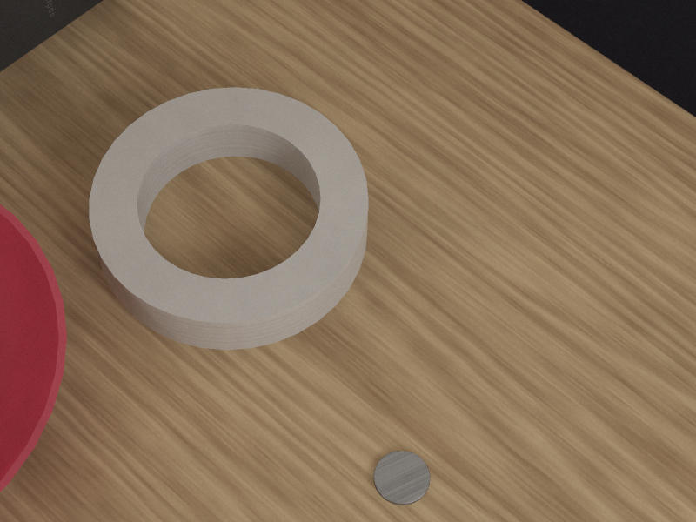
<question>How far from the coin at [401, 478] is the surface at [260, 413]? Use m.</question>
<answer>roughly 0.062 metres</answer>
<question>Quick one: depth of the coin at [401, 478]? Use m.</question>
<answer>roughly 0.534 metres</answer>
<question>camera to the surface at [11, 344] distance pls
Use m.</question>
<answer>roughly 0.548 metres</answer>
